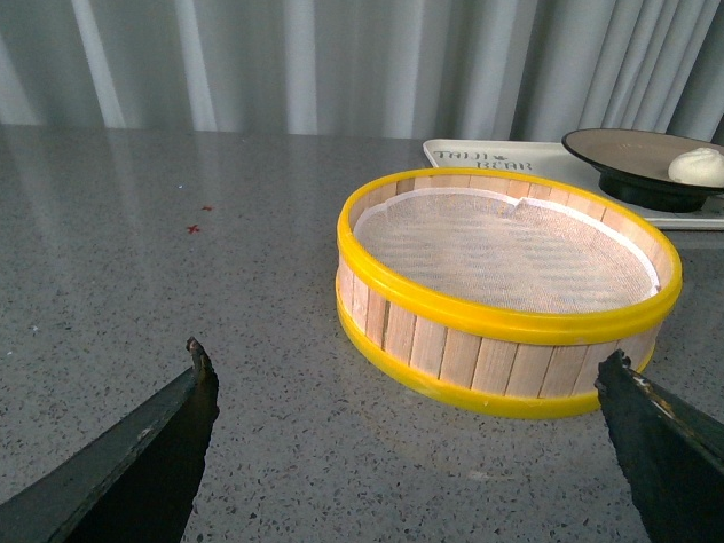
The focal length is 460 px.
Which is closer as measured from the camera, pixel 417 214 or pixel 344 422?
pixel 344 422

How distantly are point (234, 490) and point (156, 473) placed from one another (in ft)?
0.47

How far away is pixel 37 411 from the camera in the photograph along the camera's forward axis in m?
0.23

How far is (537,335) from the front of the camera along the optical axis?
0.704 ft

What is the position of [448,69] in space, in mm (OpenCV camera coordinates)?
(130, -303, 688)

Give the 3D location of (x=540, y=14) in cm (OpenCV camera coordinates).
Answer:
(25.1, -36.3, 64.6)

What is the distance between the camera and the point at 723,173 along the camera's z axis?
1.547ft

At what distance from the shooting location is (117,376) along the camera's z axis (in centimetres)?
25.7

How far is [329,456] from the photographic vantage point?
0.22 m

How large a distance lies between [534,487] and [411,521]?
0.06 meters

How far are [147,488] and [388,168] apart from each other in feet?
1.86

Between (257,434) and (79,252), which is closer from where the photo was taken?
(257,434)

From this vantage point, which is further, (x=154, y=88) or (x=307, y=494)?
(x=154, y=88)

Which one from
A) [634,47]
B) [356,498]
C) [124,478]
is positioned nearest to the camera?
[124,478]

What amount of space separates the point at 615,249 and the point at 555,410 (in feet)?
0.52

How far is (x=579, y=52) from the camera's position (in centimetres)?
65.0

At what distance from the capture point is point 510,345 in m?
0.22

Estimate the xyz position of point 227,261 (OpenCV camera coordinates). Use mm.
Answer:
(-110, -8, 374)

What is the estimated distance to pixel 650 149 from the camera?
0.59 metres

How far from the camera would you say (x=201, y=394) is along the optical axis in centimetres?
8.7

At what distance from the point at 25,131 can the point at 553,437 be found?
81.5cm

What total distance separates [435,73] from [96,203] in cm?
49.1

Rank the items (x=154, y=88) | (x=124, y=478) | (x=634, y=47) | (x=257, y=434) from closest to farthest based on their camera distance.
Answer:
(x=124, y=478), (x=257, y=434), (x=634, y=47), (x=154, y=88)
